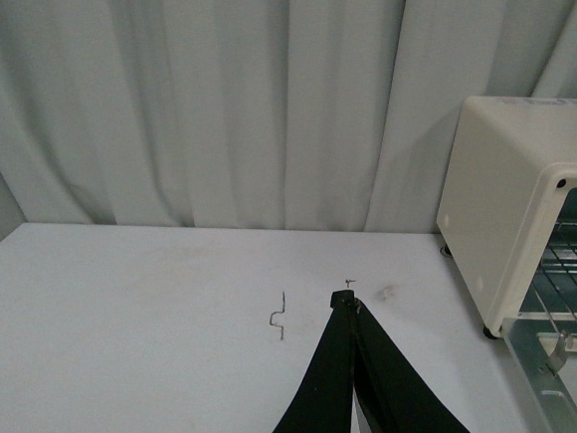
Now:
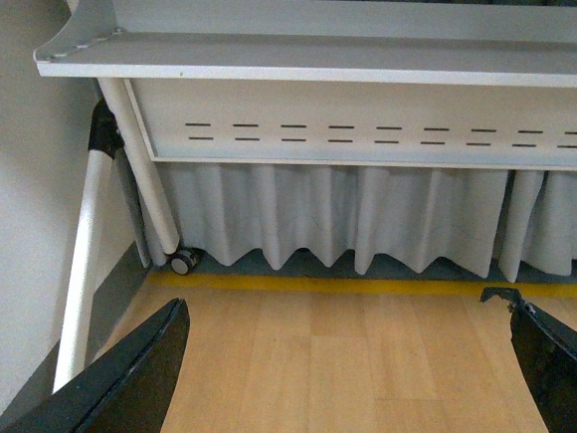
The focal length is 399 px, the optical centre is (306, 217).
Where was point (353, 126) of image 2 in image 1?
hidden
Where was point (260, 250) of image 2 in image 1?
hidden
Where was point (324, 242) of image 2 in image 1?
hidden
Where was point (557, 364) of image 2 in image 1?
on the gripper
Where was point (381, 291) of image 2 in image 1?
hidden
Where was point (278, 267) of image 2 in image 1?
hidden
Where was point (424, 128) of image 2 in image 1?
hidden
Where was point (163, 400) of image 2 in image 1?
on the gripper
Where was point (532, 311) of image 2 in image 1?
on the gripper
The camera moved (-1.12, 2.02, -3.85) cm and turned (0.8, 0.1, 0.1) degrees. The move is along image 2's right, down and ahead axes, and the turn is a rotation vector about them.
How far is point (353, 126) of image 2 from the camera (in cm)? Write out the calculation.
In image 1: hidden, so can't triangulate
Depth ≈ 76.3 cm
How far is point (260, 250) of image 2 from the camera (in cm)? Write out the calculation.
In image 1: hidden, so can't triangulate
Depth ≈ 101.7 cm
